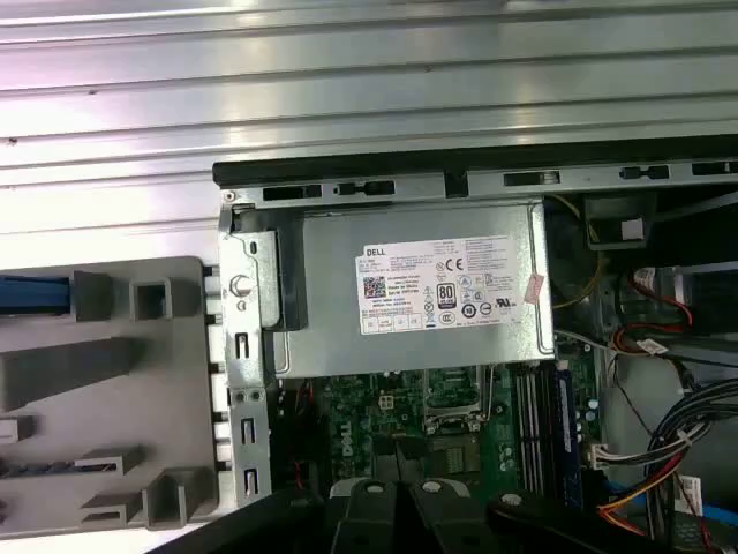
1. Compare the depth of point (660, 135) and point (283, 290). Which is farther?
point (660, 135)
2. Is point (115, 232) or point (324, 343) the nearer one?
point (324, 343)
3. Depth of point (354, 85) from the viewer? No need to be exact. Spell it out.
three hundred eighty-six millimetres
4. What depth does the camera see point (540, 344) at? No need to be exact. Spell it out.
two hundred twenty-one millimetres
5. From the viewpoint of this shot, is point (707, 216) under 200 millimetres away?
no
